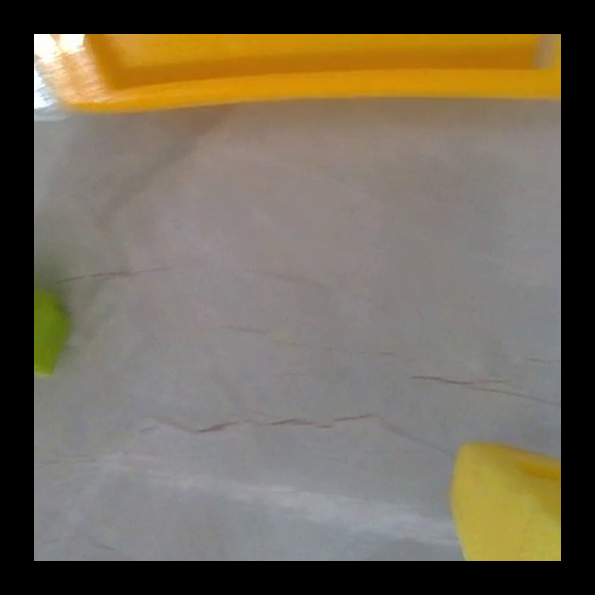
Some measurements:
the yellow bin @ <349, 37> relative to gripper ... 22 millimetres to the right / 62 millimetres up / 51 millimetres forward
